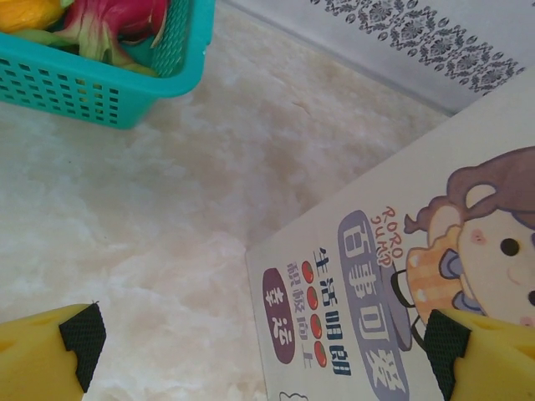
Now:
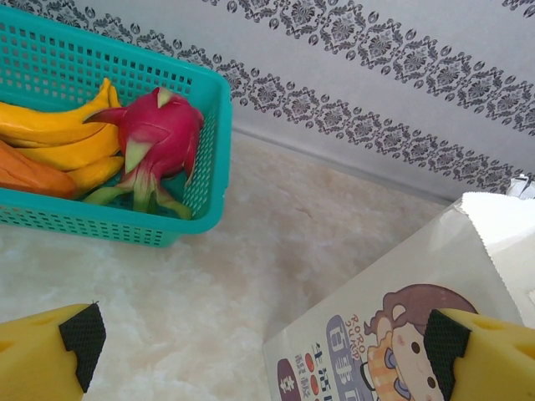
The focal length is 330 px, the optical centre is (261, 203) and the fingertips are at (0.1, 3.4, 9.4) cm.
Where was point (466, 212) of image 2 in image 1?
out of view
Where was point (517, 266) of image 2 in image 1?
out of view
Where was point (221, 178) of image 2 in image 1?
[202, 29]
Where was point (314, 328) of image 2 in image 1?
[319, 230]
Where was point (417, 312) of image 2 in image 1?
[523, 191]
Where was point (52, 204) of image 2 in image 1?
out of view
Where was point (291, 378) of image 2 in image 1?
[280, 290]
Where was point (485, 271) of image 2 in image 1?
out of view
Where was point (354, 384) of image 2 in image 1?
[377, 298]
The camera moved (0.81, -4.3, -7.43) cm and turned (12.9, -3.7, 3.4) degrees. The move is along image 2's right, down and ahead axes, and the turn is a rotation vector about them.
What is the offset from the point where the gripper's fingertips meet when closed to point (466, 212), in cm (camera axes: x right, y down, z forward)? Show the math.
Match in image 1: out of view, so can't triangulate
Estimated depth ≈ 15.9 cm
Right of the camera = (x − centre x) × depth ÷ focal length = (466 − 261) × 15.9 ÷ 330 = 9.9 cm
Down from the camera = (y − centre y) × depth ÷ focal length = (212 − 203) × 15.9 ÷ 330 = 0.4 cm
From the fingertips = (right, down, depth) − fingertips = (9.9, 0.4, 15.9) − (0.1, 3.4, 9.4) = (9.8, -3.0, 6.5) cm
Would the fingertips close on that exact spot? no
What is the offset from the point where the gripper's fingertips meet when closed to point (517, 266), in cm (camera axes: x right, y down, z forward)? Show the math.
Match in image 1: out of view, so can't triangulate
Estimated depth ≈ 21.9 cm
Right of the camera ≈ 17.2 cm
Down from the camera ≈ 4.3 cm
From the fingertips = (right, down, depth) − fingertips = (17.2, 4.3, 21.9) − (0.1, 3.4, 9.4) = (17.1, 0.9, 12.5) cm
Would the fingertips close on that exact spot? no
